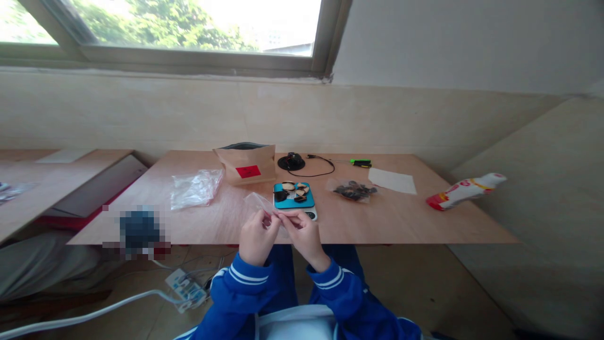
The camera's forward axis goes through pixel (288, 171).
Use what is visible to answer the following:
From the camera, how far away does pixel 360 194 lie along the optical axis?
1.658 feet

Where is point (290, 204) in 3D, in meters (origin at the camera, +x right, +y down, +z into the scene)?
(0.006, 0.139, 0.476)

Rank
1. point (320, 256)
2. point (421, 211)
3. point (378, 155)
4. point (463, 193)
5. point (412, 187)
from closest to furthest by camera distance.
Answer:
point (320, 256), point (463, 193), point (421, 211), point (412, 187), point (378, 155)

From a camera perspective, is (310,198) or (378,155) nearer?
(310,198)

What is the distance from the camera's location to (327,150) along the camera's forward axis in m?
0.746

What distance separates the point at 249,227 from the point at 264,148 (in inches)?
10.69

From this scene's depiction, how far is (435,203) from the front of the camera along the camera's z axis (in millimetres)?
498

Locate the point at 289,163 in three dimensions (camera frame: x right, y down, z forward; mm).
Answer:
(4, -44, 664)

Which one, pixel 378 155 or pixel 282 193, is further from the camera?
pixel 378 155

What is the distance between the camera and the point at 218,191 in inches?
21.52

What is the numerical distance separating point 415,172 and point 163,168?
1.077 m

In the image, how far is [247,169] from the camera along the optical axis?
0.472 m

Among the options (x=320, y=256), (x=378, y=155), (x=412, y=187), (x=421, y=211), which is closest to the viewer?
(x=320, y=256)

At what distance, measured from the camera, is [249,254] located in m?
0.252

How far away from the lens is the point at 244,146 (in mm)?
432

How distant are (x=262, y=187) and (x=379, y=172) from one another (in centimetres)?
49.9

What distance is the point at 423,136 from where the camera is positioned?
2.234 ft

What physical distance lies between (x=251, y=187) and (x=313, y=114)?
0.446 meters

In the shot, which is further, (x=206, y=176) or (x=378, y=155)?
(x=378, y=155)

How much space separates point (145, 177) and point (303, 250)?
680 mm

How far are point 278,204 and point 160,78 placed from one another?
641mm

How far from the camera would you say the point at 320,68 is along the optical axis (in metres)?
0.470

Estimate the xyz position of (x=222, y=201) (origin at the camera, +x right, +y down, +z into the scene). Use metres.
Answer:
(-0.223, 0.136, 0.511)
